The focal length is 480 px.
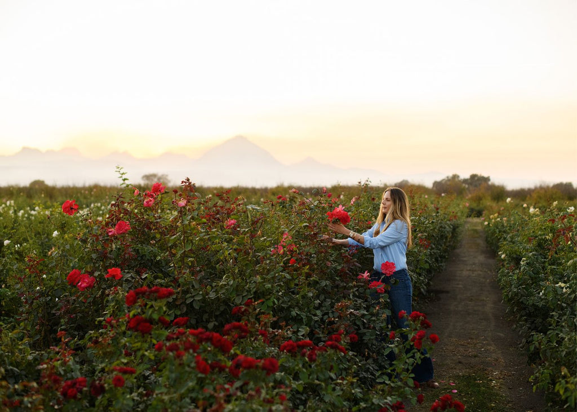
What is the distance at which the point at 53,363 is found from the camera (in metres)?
2.46

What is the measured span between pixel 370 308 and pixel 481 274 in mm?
6133

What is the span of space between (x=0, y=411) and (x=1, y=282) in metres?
4.06

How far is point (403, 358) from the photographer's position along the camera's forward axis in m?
2.96

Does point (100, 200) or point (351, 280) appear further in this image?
point (100, 200)

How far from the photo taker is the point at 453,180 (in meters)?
30.2

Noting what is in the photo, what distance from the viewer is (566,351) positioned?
128 inches

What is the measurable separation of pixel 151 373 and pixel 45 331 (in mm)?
1469

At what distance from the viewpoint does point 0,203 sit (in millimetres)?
12523

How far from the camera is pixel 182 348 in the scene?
2.16 metres

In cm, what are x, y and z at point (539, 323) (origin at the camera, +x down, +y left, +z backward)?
(114, -244, -462)

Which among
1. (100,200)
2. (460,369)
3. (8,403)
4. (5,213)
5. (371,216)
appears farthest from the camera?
(100,200)

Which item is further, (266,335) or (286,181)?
(286,181)

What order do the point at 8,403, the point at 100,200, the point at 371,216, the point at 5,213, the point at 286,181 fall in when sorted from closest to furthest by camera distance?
the point at 8,403 → the point at 371,216 → the point at 5,213 → the point at 100,200 → the point at 286,181

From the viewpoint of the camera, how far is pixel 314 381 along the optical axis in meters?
2.46

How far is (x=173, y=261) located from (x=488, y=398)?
2.90 m

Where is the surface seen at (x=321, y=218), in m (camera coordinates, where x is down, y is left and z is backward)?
(0.12, -0.29, -4.23)

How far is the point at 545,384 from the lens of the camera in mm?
3318

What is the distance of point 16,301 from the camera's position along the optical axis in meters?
5.01

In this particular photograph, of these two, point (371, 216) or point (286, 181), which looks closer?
point (371, 216)

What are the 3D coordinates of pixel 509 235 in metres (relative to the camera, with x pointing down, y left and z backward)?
(0.50, -3.80, -8.20)

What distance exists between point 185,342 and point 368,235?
2349mm

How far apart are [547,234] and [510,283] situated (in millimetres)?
1163
